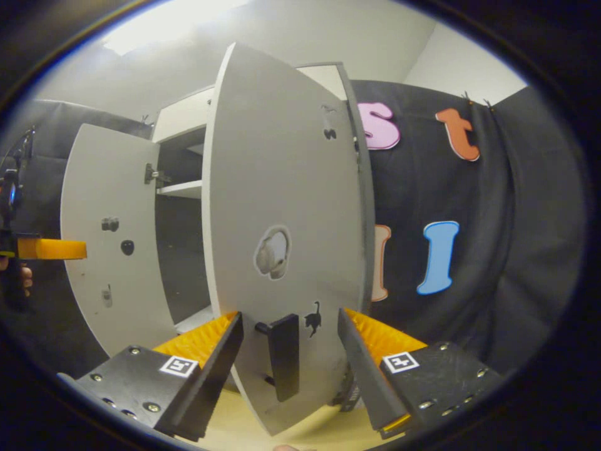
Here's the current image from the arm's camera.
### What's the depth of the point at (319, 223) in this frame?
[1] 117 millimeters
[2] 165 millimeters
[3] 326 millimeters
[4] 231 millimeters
[4]

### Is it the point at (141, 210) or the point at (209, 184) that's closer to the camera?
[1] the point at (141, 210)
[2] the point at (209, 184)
[2]

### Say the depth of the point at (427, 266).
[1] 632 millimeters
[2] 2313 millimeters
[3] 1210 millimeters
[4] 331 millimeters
[1]

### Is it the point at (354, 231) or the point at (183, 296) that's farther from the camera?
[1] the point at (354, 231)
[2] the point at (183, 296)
[2]

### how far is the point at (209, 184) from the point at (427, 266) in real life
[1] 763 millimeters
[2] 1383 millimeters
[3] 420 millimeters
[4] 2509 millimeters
[1]

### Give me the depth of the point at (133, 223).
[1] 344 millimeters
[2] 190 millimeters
[1]

